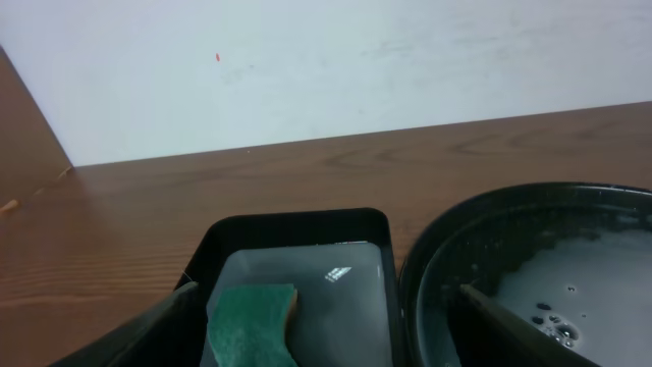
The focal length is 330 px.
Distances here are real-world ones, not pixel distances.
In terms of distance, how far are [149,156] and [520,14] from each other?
70.0 cm

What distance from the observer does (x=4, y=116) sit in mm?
547

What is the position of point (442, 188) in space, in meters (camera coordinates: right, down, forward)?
(0.149, 0.005, 0.431)

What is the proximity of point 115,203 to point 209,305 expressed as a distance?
0.308m

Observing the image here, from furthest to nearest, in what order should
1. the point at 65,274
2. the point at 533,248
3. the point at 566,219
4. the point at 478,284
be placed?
the point at 65,274
the point at 566,219
the point at 533,248
the point at 478,284

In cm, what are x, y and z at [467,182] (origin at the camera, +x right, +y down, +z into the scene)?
(18.2, -0.2, 43.3)

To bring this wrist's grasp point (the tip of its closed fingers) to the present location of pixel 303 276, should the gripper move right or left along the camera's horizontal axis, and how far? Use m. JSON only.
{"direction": "left", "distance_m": 0.024}

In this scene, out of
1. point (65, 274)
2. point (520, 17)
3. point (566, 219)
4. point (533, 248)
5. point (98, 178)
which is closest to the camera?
point (533, 248)

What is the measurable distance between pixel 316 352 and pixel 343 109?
1.412ft

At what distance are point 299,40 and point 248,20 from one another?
8.4 centimetres

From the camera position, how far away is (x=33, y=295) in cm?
35.7

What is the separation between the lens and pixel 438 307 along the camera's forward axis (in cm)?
27.5

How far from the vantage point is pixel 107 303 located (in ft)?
1.088

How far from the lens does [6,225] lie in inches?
19.59

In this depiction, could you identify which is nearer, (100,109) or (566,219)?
(566,219)

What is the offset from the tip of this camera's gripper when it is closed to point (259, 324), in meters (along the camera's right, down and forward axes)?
(-0.052, 0.074, 0.157)

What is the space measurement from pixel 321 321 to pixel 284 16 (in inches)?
17.74

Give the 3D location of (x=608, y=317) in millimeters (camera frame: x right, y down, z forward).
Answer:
(212, 101, 247)

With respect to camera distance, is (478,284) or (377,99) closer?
(478,284)

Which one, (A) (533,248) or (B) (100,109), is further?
(B) (100,109)

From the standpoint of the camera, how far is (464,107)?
590 millimetres

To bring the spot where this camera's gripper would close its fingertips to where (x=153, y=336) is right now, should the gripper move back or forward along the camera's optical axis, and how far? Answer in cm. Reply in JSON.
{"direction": "back", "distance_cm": 2.6}

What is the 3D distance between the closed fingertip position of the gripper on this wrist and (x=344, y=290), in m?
0.220

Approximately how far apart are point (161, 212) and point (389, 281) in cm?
34.3

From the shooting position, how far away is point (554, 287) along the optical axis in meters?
0.276

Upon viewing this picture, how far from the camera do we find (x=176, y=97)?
58.5 centimetres

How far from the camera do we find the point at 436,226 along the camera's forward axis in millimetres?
337
